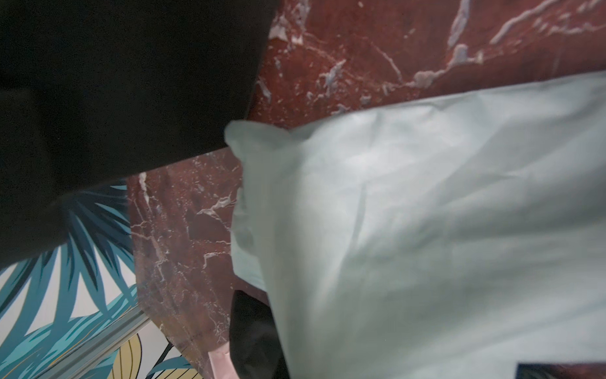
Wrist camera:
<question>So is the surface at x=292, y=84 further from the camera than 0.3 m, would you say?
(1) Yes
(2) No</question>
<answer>2</answer>
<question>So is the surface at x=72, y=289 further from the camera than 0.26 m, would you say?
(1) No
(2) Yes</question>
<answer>2</answer>
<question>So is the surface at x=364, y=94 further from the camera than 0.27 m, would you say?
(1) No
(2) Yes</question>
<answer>1</answer>
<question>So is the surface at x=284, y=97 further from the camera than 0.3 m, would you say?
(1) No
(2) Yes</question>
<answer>1</answer>
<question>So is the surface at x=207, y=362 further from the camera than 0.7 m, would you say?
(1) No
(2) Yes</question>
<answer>1</answer>
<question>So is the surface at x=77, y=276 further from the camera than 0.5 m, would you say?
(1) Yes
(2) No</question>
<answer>2</answer>
